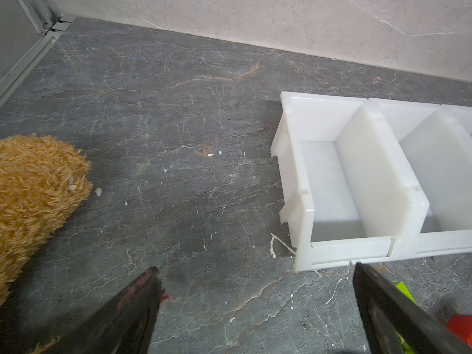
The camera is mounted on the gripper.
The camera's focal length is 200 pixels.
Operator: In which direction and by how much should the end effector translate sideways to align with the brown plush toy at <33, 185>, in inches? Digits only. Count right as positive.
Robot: -6.4
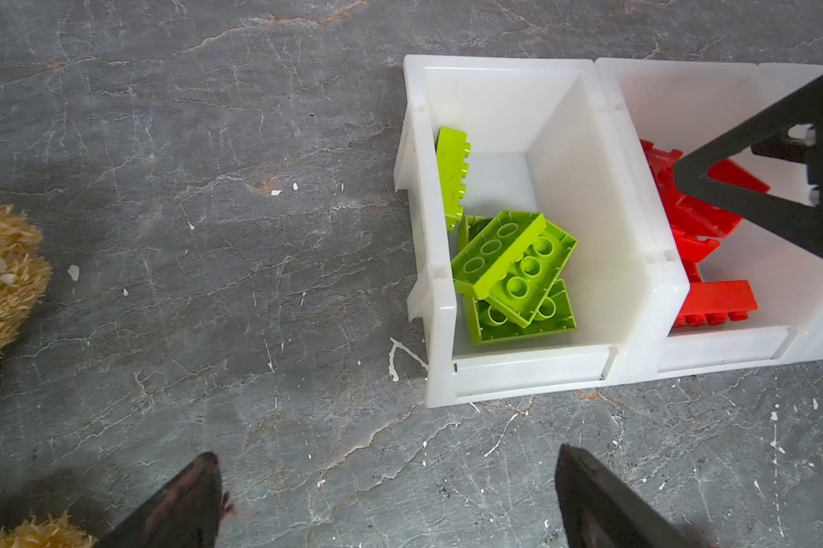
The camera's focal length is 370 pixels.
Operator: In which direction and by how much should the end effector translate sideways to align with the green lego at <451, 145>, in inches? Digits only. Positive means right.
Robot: 1.5
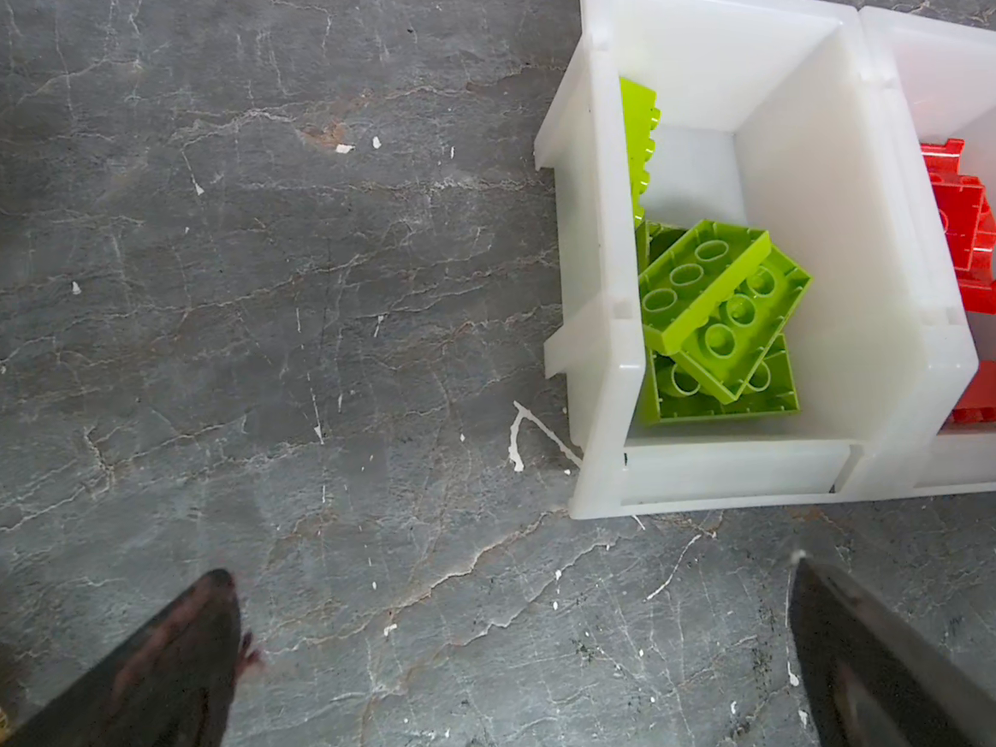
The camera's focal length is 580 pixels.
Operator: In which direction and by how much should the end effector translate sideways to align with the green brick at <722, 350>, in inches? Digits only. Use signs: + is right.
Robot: 3.0
